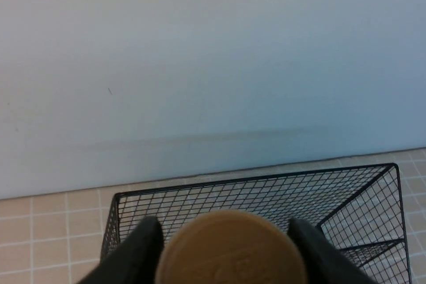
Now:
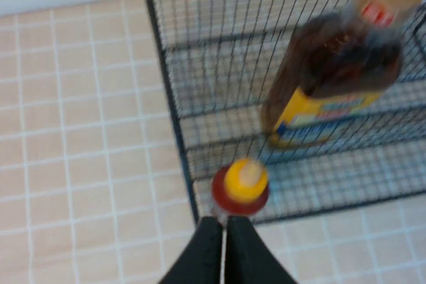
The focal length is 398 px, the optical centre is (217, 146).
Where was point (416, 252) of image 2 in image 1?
out of view
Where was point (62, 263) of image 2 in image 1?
out of view
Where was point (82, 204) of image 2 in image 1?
out of view
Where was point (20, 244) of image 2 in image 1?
out of view
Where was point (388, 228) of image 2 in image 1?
out of view
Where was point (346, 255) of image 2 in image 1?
out of view
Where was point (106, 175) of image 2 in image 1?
out of view
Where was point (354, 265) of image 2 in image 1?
out of view
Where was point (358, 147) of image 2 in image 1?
out of view
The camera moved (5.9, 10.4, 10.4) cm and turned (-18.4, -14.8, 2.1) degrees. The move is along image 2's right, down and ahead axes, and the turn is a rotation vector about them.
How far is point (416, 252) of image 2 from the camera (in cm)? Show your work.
Match in image 1: out of view, so can't triangulate
Depth ≈ 46.3 cm
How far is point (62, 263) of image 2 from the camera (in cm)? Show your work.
Match in image 1: out of view, so can't triangulate
Depth ≈ 44.5 cm
